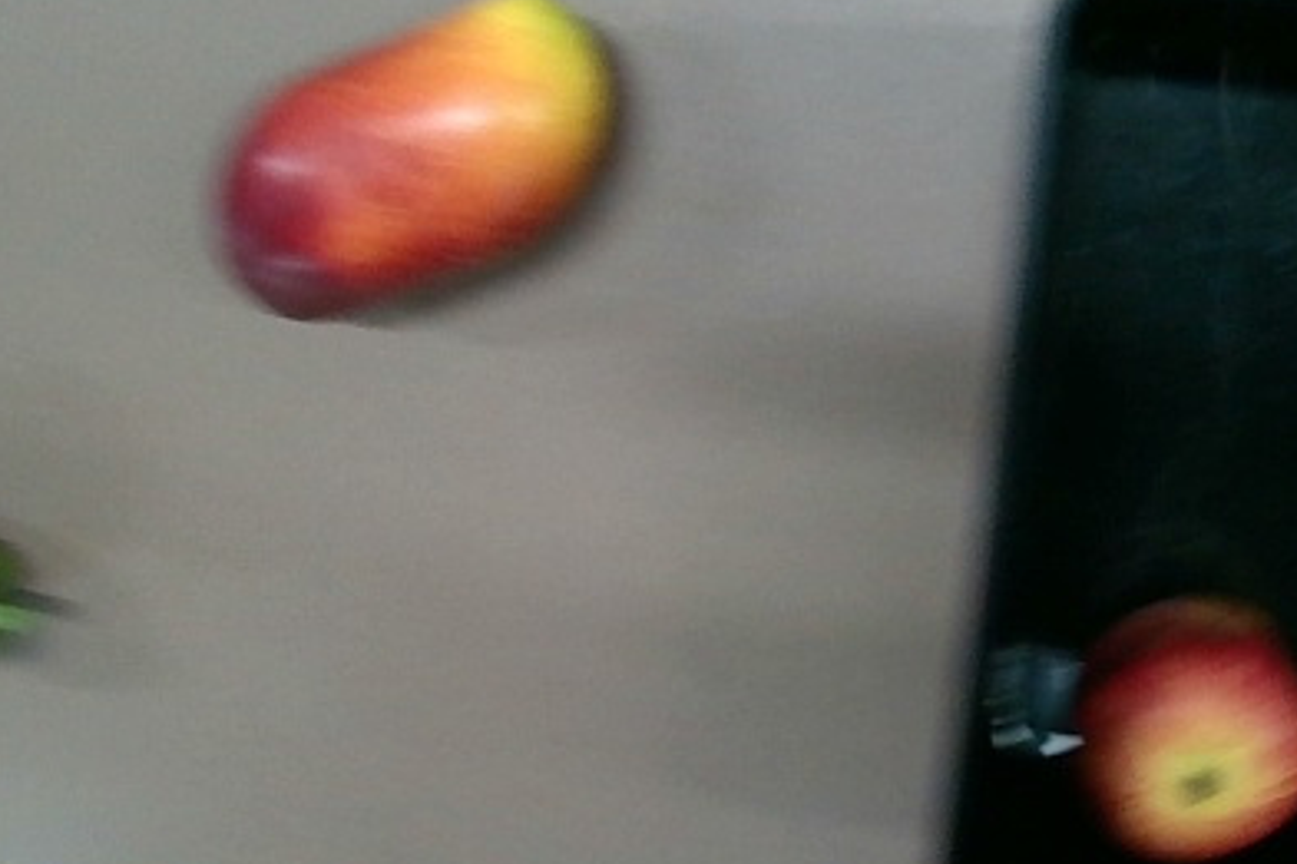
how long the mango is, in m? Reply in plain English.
The estimate for the length of the mango is 0.118 m.

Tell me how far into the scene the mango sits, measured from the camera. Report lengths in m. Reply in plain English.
Measured from the camera, the mango is 0.327 m away.

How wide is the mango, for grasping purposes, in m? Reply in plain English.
The estimated width of the mango is 0.062 m.

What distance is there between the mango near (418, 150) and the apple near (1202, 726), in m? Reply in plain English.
Measured in 3D, the distance from the mango to the apple is 0.254 m.

